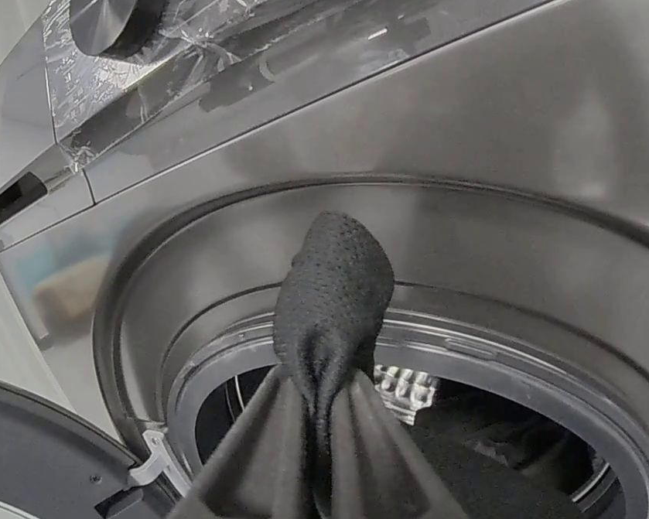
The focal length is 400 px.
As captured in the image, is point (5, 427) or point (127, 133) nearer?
point (127, 133)

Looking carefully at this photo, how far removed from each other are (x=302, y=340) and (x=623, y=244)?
11.8cm

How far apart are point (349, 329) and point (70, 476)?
0.31 metres

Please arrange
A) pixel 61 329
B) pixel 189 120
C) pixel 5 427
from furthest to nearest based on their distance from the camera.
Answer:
pixel 61 329 → pixel 5 427 → pixel 189 120

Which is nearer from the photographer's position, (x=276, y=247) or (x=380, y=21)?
(x=380, y=21)

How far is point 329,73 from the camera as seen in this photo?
126 mm

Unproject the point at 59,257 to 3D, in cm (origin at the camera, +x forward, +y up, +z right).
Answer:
(24.5, -0.6, -17.9)

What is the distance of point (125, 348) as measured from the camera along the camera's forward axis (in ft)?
0.89

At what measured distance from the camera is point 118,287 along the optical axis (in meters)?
0.24

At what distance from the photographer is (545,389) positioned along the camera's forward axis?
161mm

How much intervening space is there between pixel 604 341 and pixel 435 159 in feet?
0.34

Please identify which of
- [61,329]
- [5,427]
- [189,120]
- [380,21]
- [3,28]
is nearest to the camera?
[380,21]

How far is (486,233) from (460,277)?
0.02 meters

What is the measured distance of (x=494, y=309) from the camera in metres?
0.16

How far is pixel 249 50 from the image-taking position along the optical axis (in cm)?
13.0

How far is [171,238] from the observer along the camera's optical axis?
0.664 ft

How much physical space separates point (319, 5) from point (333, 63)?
0.067 feet

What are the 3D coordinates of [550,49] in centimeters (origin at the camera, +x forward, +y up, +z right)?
(10.0, 5.9, 6.9)

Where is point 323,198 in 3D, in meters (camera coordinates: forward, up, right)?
(0.159, 0.024, 0.000)

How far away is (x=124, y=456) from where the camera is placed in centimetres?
30.8

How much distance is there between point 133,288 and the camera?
9.34 inches
